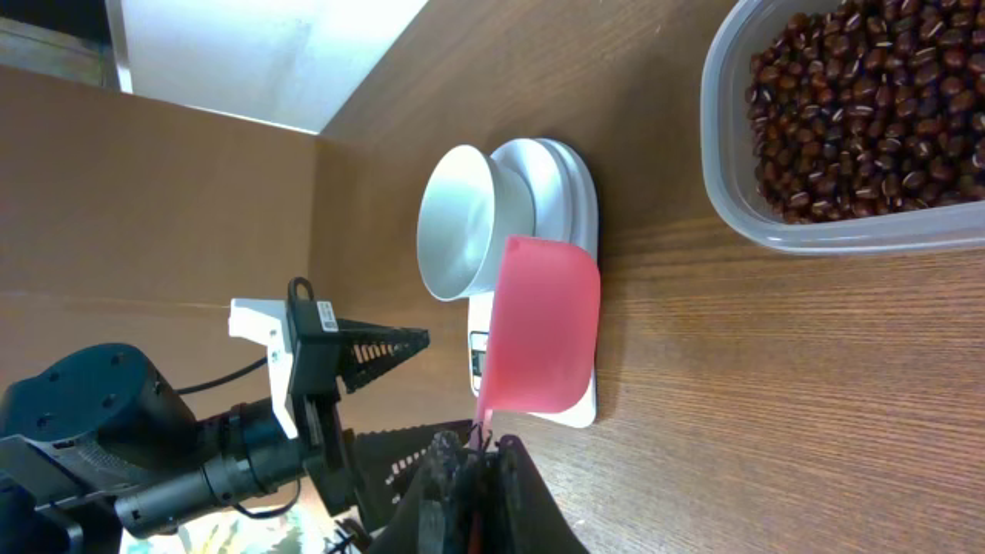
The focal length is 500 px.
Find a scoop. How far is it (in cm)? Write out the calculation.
Pixel: (548, 285)
Opposite edges: (531, 412), (558, 242)
Size in the image = √((558 − 531)² + (412 − 242)²) = 172 px
True size ≈ 3.8 cm
Distance = focal length × true size / size in the image = 500 × 3.8 / 172 = 11.0 cm
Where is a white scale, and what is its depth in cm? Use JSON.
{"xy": [545, 162], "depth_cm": 37.3}
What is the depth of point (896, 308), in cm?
21.8
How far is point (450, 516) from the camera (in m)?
0.063
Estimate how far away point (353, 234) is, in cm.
87.0
